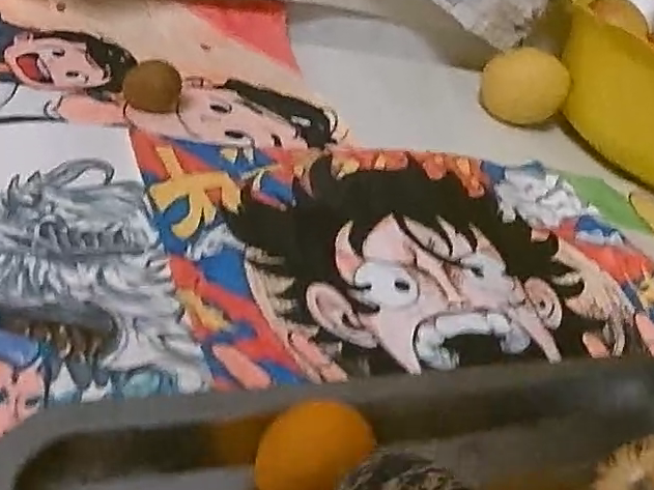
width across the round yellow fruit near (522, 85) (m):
0.061
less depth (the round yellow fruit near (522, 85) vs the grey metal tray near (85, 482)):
grey metal tray
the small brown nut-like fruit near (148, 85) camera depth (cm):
34.8
